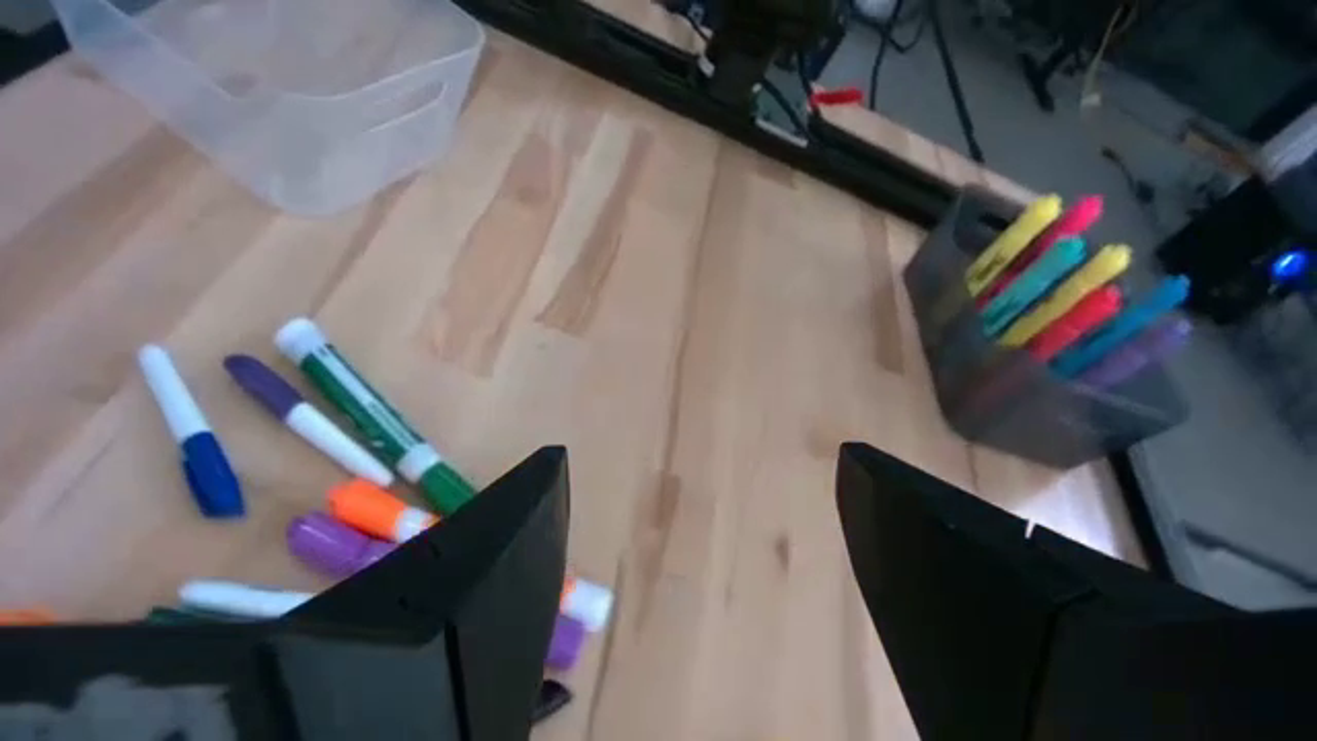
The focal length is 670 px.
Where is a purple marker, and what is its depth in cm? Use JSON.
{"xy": [258, 379], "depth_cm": 28.3}
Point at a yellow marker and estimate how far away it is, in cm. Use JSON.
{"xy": [1040, 215], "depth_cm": 44.4}
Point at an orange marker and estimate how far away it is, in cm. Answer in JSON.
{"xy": [367, 507], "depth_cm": 26.4}
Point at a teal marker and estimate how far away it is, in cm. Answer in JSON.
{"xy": [400, 445], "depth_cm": 28.5}
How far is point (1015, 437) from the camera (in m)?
0.45
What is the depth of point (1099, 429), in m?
0.43
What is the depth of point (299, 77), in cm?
41.8
